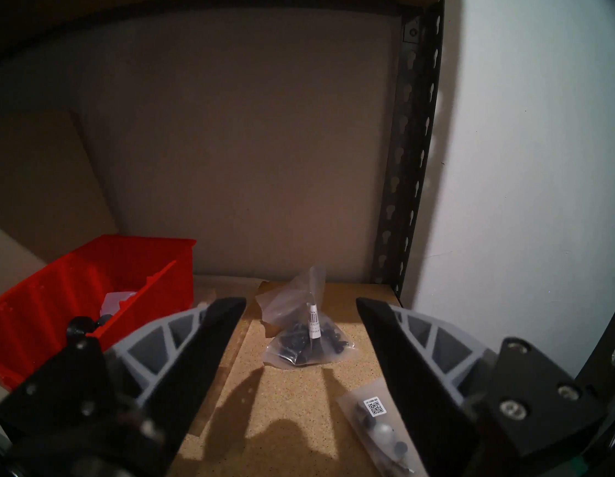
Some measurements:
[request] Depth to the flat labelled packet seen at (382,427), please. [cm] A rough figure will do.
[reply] 20
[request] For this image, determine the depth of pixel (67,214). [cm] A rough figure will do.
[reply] 26
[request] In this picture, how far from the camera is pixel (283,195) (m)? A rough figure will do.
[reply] 0.37
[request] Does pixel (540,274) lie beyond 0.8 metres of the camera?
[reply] no
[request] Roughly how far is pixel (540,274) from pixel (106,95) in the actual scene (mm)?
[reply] 743
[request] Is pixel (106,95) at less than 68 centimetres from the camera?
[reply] yes
